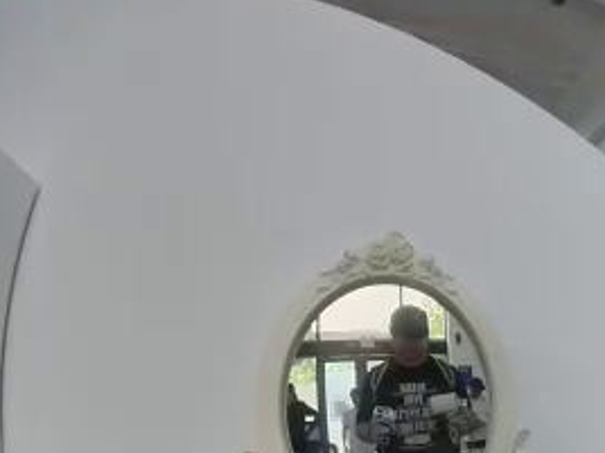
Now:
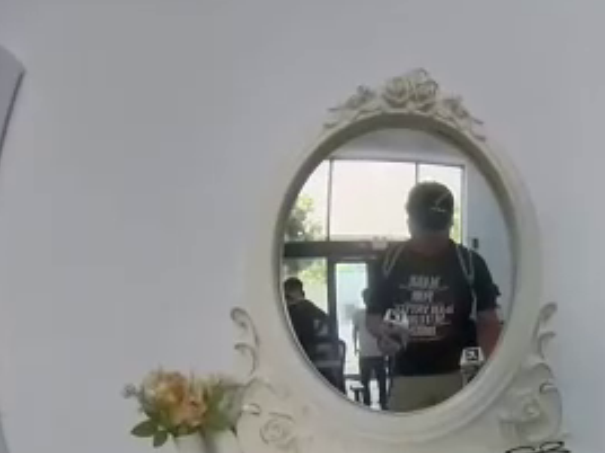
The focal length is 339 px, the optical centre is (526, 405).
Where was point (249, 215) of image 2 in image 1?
[256, 368]
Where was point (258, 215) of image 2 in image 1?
[264, 369]
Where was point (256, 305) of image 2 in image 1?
[266, 447]
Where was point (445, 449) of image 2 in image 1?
out of view
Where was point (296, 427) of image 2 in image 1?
out of view
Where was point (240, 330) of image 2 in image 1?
out of view
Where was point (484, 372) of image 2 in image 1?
out of view
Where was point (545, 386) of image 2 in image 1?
out of view
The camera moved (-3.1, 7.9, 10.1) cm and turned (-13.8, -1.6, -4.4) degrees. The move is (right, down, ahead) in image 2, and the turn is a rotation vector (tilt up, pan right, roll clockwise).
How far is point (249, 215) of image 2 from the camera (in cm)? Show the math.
Same point in image 1: (256, 368)
Lens distortion: too large to triangulate
Estimated depth ~ 43.8 cm
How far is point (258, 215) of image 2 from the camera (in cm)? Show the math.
Same point in image 1: (264, 369)
Lens distortion: too large to triangulate
Estimated depth ~ 44.5 cm
